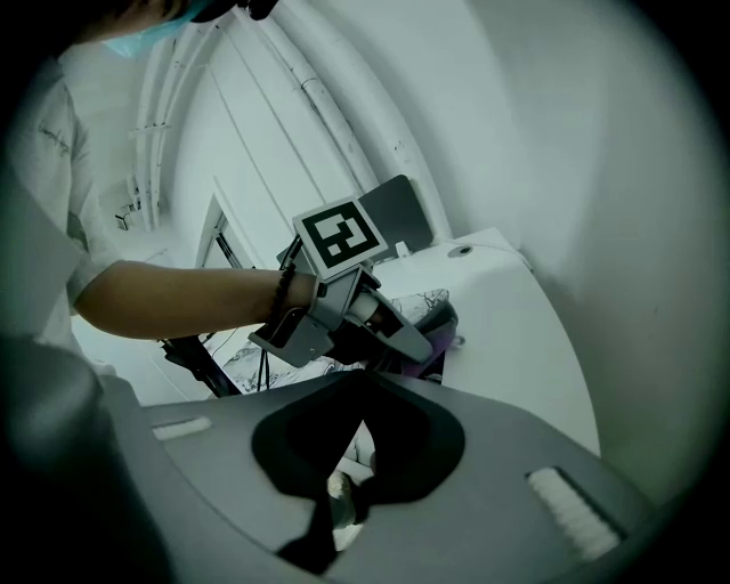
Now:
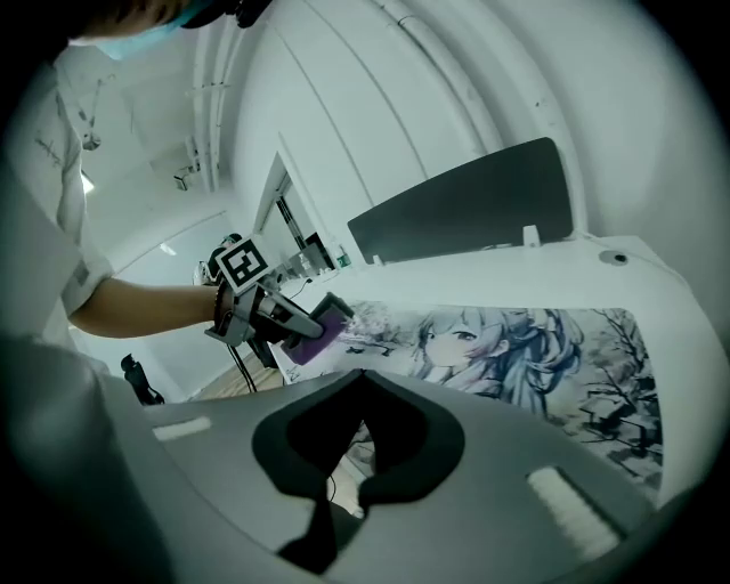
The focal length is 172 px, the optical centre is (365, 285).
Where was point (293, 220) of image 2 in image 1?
[233, 255]
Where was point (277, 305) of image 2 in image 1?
moved
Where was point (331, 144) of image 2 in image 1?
[257, 189]
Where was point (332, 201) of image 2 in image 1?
[264, 237]
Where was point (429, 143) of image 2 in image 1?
[329, 187]
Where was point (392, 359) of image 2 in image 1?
hidden
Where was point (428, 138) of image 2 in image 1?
[327, 183]
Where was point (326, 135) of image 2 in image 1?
[253, 181]
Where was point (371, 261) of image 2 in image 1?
hidden
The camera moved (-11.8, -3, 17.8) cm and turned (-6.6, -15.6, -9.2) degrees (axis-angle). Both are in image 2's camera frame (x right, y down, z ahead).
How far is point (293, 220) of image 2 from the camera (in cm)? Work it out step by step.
Same point in image 1: (233, 255)
Lens distortion: too large to triangulate
Depth by eye ≈ 175.4 cm
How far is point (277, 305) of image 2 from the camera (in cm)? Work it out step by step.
Same point in image 1: it moved, so can't triangulate
Depth by eye ≈ 23.7 cm
